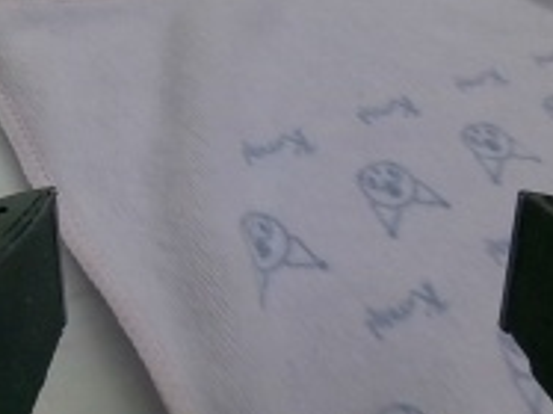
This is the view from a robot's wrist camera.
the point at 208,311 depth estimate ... 16 cm.
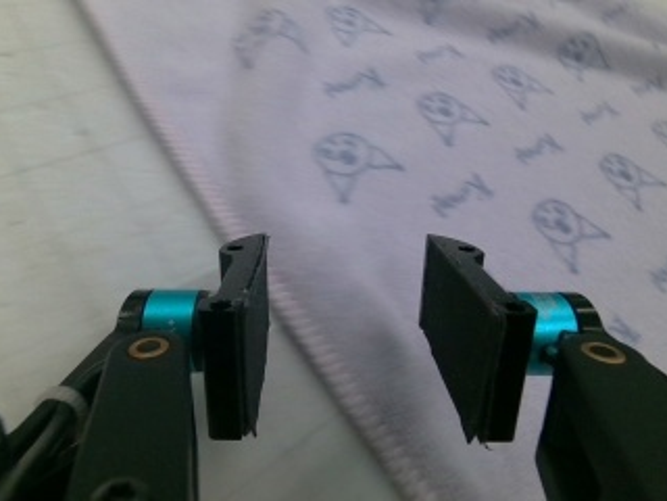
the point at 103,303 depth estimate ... 10 cm.
